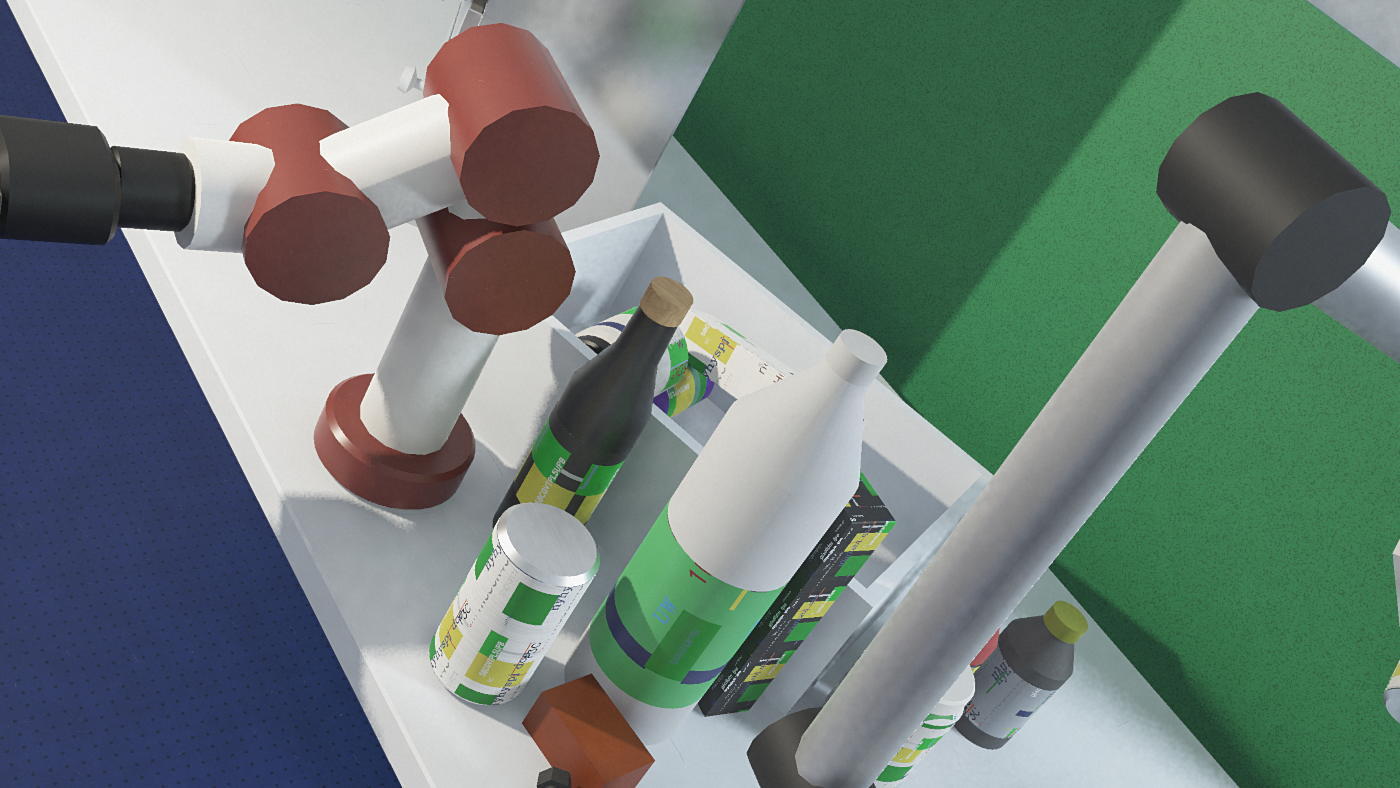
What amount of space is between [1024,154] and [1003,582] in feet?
2.775

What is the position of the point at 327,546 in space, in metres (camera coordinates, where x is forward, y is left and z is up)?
(0.887, 0.242, -0.099)

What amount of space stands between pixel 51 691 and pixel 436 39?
910 millimetres

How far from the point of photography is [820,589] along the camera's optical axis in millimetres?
872

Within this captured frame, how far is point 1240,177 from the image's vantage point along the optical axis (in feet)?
1.669

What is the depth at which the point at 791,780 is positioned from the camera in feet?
2.399

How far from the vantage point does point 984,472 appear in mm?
1119

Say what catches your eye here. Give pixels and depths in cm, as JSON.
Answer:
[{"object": "block", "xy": [587, 736], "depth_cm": 82.6}]

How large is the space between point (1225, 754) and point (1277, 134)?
0.905 m

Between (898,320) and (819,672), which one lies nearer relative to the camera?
(819,672)

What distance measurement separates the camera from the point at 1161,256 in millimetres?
548

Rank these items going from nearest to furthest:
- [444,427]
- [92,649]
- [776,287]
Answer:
1. [444,427]
2. [776,287]
3. [92,649]

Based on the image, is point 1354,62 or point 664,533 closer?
point 664,533

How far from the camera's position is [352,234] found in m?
0.797

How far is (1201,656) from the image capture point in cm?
127.2

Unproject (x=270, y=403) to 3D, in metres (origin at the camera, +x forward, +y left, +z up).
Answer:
(0.962, 0.303, -0.007)

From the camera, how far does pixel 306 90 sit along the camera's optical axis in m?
1.310

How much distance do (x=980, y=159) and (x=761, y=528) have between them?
2.513 feet
